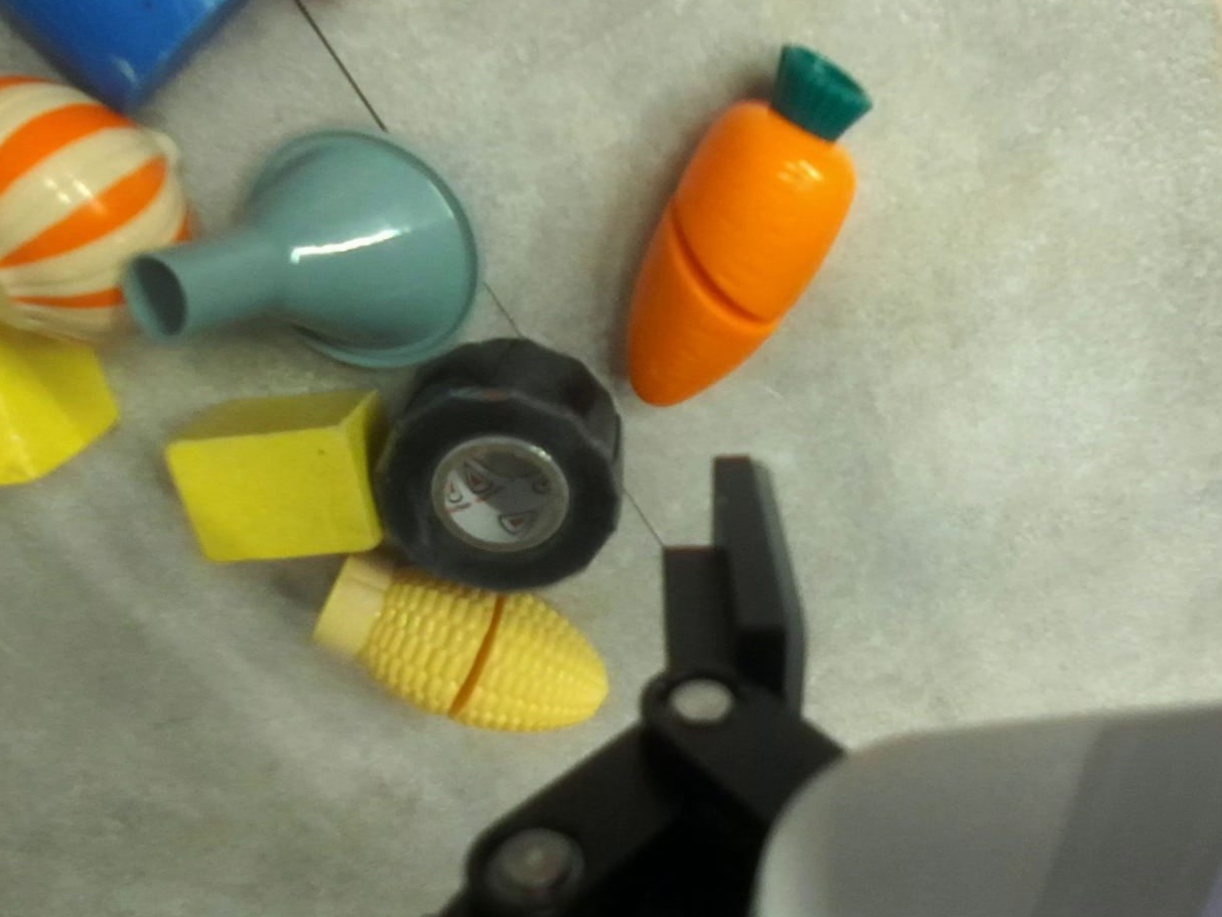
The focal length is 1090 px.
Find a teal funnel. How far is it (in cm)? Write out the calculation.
Location: (362, 249)
Endpoints: (294, 329), (320, 130)
Apparent size = sqrt((320 - 294)**2 + (329 - 130)**2) = 201 px
Real size ~ 4.2 cm
Distance from the camera = focal length * real size / apparent size = 1090 * 4.2 / 201 = 22.8 cm
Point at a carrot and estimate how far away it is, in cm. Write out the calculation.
Location: (742, 228)
Endpoints: (651, 403), (835, 65)
Apparent size = sqrt((835 - 651)**2 + (403 - 65)**2) = 385 px
Real size ~ 8.0 cm
Distance from the camera = focal length * real size / apparent size = 1090 * 8.0 / 385 = 22.6 cm
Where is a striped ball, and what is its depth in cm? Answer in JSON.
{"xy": [47, 207], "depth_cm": 19.3}
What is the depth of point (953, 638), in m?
0.312
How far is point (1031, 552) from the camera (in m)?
0.296
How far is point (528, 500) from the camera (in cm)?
25.0
